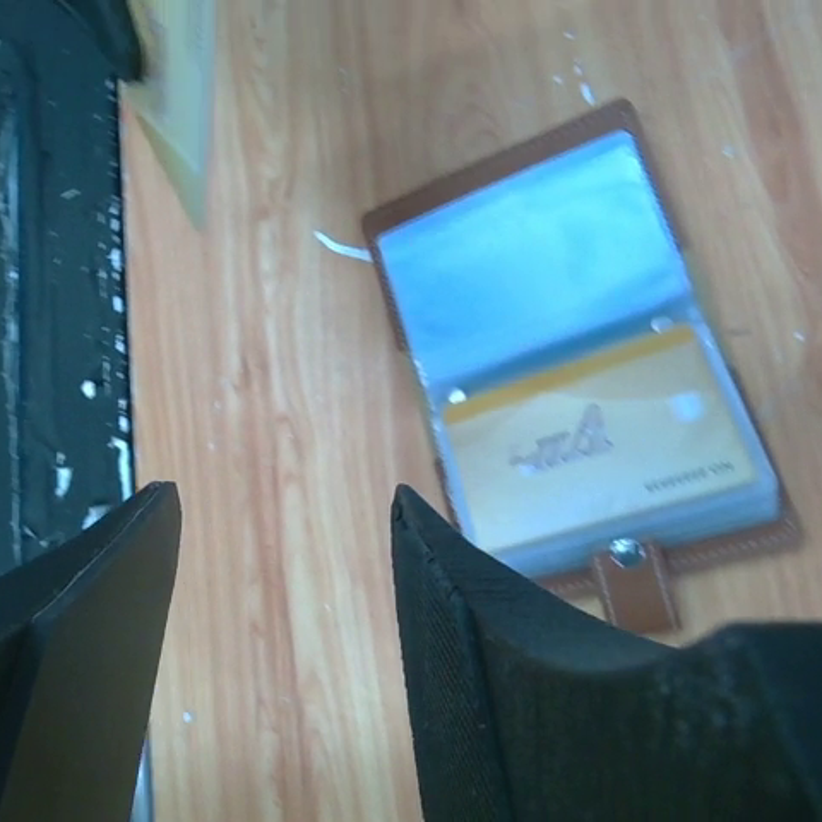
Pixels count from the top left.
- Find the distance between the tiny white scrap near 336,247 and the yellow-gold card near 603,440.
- 0.13 m
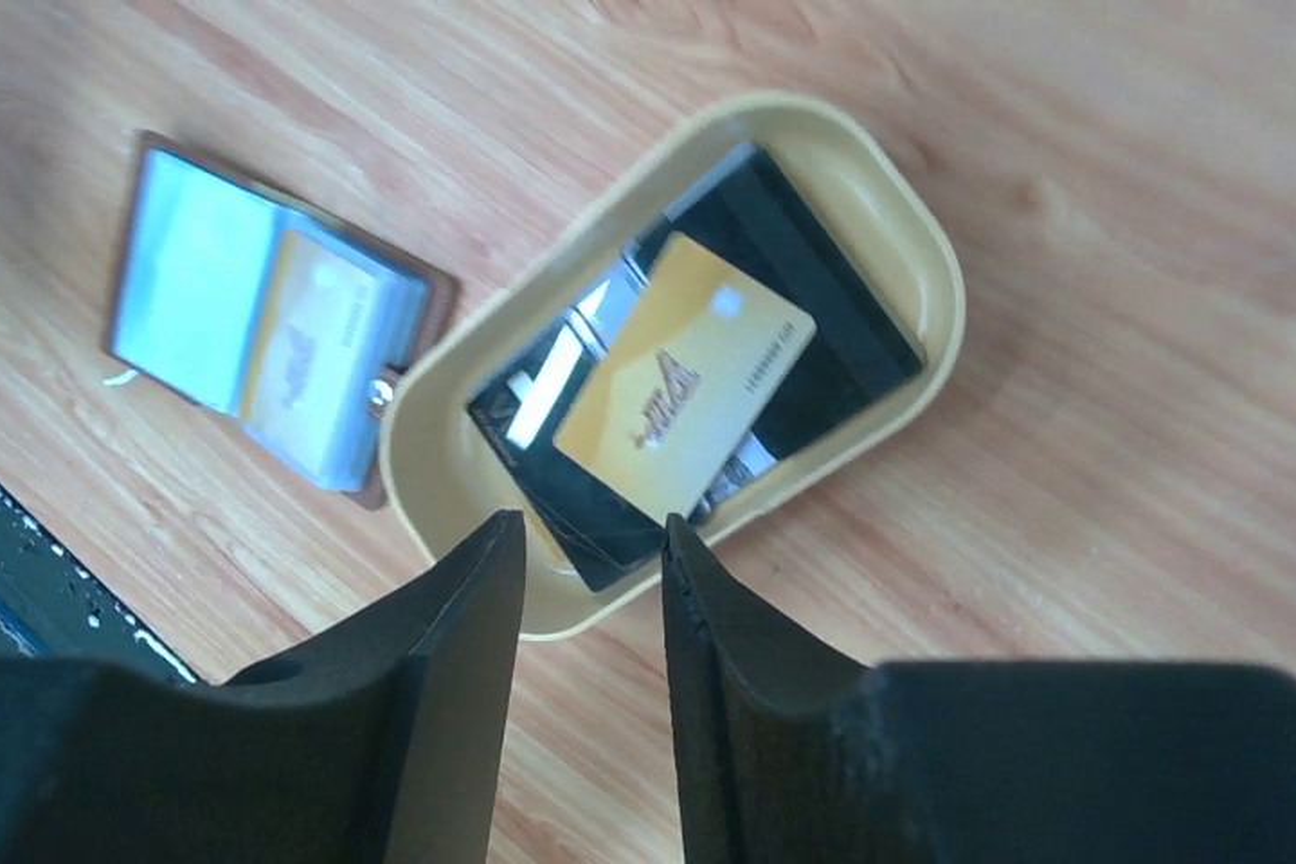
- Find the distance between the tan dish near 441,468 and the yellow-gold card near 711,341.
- 0.11 m
